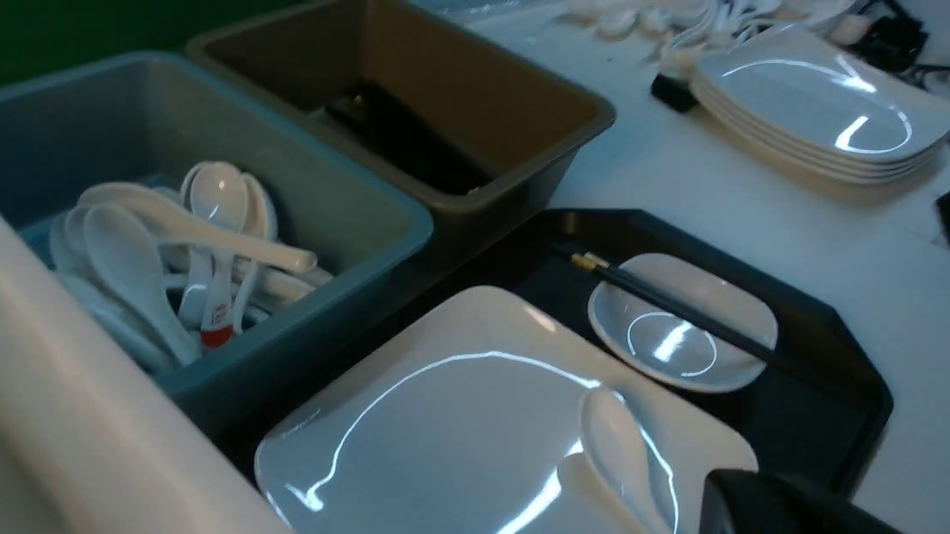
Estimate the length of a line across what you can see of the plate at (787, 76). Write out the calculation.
Physical size ≈ 24.2 cm
Opposite edges: (729, 50), (929, 147)
Size in the image = √((929 − 729)² + (147 − 50)²) = 222 px
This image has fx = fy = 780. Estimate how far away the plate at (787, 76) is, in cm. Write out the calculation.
Depth = focal length × physical size / size in the image = 780 × 24.2 / 222 = 85.0 cm
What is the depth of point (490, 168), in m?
0.732
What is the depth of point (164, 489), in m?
0.288
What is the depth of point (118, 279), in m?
0.501
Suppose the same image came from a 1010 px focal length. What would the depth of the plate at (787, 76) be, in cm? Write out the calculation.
Depth = focal length × physical size / size in the image = 1010 × 24.2 / 222 = 110.1 cm
